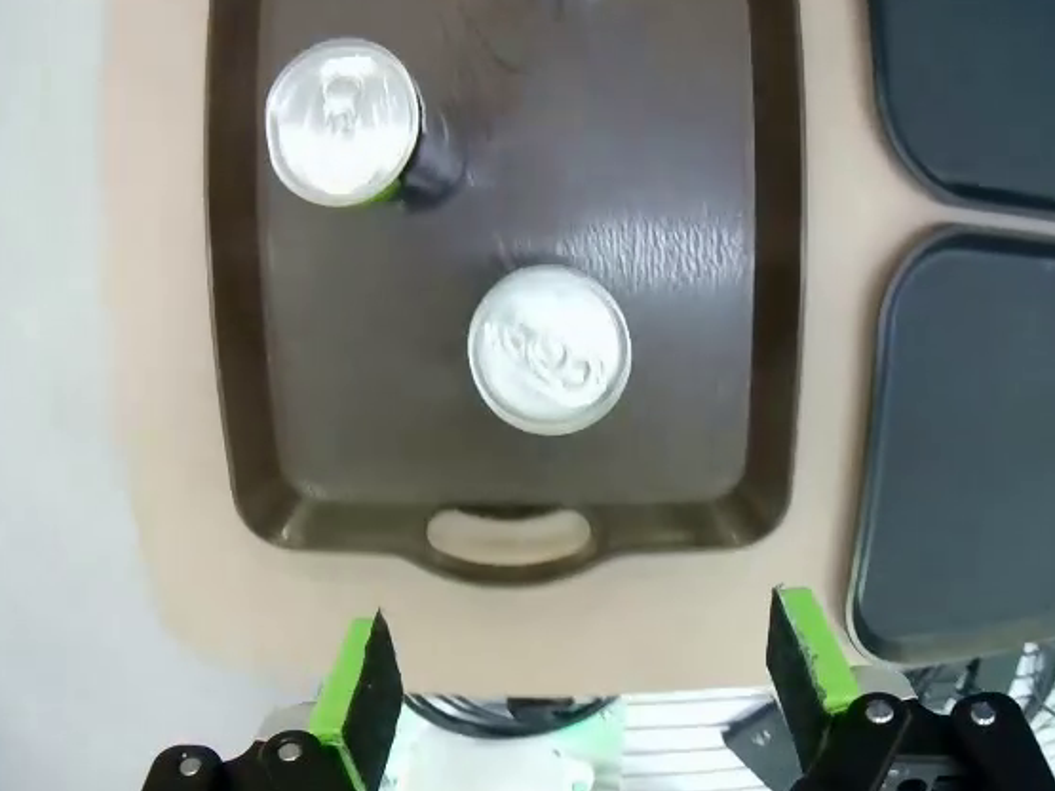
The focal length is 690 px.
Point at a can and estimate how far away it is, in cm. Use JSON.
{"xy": [546, 331], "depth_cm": 21.6}
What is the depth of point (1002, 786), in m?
0.076
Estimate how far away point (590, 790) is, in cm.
59.3
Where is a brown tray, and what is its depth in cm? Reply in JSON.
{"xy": [597, 99], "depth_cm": 30.7}
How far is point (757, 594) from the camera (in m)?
0.376
